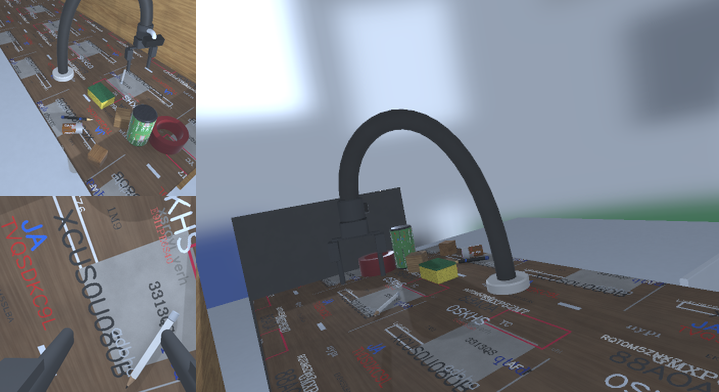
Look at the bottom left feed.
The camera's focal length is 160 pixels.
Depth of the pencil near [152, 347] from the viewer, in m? 0.187
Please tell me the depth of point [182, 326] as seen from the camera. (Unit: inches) 7.4
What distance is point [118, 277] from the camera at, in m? 0.192
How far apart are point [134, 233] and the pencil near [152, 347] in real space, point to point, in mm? 136
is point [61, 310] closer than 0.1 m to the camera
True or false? False
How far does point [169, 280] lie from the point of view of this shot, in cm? 18.3
